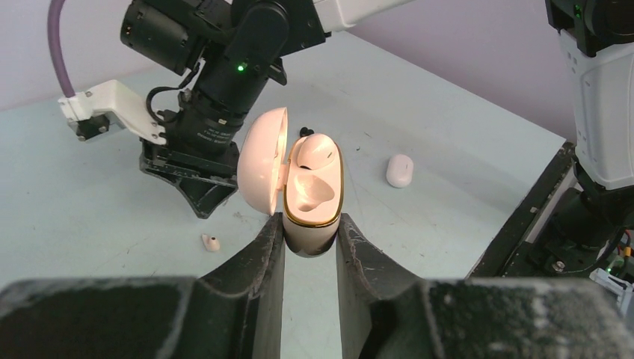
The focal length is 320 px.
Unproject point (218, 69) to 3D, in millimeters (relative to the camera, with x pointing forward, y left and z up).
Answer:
(275, 86, 95)

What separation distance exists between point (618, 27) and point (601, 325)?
29.0 cm

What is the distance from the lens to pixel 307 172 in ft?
0.413

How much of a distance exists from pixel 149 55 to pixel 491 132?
0.609 meters

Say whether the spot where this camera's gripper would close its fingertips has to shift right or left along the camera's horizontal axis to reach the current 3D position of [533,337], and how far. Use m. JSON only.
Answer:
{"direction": "right", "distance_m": 0.023}

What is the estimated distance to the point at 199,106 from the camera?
29.4cm

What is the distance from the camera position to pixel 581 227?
42.6 cm

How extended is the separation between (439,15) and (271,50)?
660mm

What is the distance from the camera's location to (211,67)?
278mm

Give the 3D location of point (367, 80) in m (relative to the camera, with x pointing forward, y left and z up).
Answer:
(0.730, -0.109, 0.227)

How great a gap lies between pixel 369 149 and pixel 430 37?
42.4 cm

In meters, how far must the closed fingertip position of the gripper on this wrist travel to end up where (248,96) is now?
0.183

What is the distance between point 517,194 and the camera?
1.719 ft

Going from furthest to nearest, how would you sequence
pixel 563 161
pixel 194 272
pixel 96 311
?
pixel 563 161
pixel 194 272
pixel 96 311

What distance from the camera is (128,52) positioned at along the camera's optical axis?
2.085 feet

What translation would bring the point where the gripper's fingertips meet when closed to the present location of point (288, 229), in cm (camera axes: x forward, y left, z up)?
(-3.1, 0.9, -0.1)

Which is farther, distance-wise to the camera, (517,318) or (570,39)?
(570,39)

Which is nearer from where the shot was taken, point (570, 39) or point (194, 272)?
point (570, 39)

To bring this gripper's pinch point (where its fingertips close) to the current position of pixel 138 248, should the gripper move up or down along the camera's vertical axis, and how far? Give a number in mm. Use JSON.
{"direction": "down", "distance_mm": 67}

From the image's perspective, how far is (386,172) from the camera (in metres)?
0.510

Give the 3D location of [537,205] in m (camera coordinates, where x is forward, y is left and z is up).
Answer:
(0.517, -0.355, -0.041)

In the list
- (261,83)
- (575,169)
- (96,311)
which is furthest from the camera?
(575,169)

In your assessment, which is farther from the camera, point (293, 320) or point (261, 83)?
point (293, 320)

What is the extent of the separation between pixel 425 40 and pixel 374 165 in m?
0.462

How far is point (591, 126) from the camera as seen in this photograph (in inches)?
12.08

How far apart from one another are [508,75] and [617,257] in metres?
0.433

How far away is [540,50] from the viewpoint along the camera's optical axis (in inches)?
25.54
